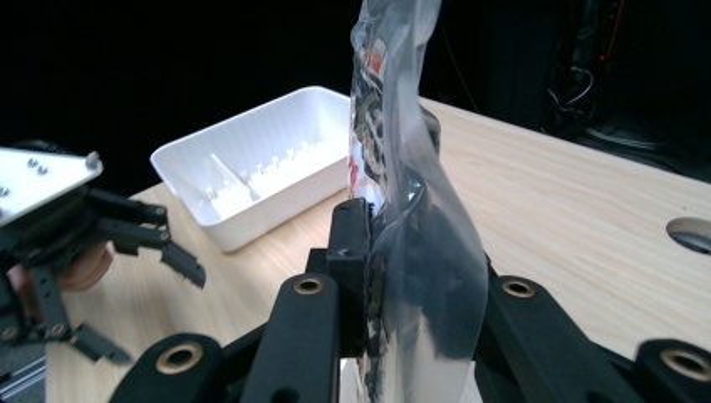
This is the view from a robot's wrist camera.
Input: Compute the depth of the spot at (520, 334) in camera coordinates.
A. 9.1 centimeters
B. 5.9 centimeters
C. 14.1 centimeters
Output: B
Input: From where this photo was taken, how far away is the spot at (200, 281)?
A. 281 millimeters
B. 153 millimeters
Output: A
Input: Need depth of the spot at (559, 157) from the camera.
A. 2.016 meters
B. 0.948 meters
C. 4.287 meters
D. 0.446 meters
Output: D
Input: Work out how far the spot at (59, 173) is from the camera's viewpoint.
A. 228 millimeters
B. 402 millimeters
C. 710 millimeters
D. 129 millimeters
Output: A
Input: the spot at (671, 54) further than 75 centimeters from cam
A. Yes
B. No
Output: A
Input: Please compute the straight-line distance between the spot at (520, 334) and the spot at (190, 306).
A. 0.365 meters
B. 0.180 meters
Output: A
